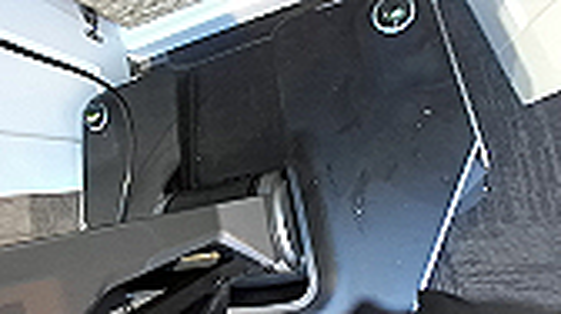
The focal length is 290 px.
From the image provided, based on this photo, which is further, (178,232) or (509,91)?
(509,91)

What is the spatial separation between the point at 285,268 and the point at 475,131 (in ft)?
0.937

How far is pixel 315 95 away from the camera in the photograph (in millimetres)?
433

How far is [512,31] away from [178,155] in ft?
1.925

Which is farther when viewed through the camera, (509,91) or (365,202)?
(509,91)

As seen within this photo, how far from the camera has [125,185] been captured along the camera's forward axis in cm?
52.3

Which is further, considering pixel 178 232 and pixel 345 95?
pixel 345 95

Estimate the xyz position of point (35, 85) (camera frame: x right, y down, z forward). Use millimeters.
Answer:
(-473, -148, 576)

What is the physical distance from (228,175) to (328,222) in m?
0.184

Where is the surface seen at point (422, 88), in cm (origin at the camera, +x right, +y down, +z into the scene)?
(19.8, -9.4, 38.4)

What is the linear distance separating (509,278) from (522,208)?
0.463 ft

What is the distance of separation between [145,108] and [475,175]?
0.534 metres

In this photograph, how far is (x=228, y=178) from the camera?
48.4 centimetres

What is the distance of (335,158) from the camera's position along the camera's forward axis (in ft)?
1.336

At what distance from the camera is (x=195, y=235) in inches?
9.11

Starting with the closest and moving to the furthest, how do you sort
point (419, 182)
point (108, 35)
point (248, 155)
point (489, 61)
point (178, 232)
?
point (178, 232)
point (419, 182)
point (248, 155)
point (489, 61)
point (108, 35)

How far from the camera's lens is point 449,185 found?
1.173 ft

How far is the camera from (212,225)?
0.830ft

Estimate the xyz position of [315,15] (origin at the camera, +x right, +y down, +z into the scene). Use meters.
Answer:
(0.067, -0.225, 0.453)

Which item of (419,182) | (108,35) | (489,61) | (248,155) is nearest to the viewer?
(419,182)

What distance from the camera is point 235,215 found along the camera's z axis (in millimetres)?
283

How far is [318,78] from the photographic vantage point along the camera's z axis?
0.436m

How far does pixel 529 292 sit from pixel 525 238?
10.2 cm
